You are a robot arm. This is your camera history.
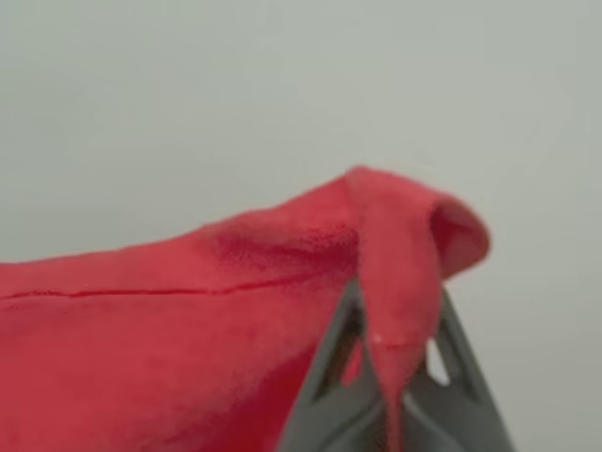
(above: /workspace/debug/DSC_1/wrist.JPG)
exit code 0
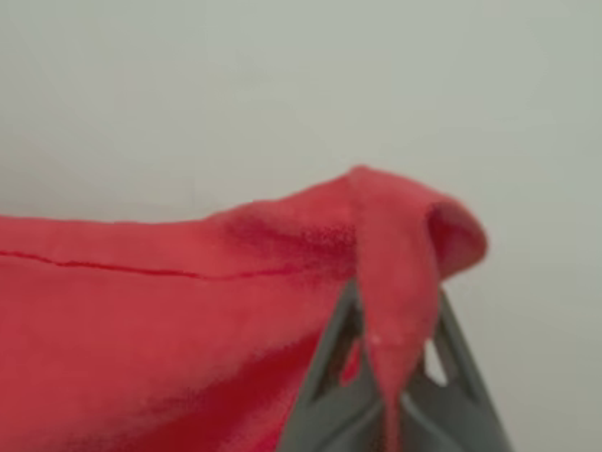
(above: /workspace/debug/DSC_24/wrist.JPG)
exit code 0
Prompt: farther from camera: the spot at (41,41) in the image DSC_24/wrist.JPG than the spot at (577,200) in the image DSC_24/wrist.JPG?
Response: Yes

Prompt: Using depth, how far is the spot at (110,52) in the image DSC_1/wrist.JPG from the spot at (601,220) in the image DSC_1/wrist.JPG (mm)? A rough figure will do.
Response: 379 millimetres

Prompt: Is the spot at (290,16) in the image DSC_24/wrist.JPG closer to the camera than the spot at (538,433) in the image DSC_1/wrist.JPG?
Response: Yes

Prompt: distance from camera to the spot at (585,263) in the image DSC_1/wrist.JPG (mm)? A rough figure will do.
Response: 439 millimetres

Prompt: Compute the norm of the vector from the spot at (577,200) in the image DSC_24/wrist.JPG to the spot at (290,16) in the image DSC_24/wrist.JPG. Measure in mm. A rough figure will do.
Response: 169 millimetres

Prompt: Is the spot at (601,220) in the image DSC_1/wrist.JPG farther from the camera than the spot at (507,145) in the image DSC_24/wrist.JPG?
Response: Yes

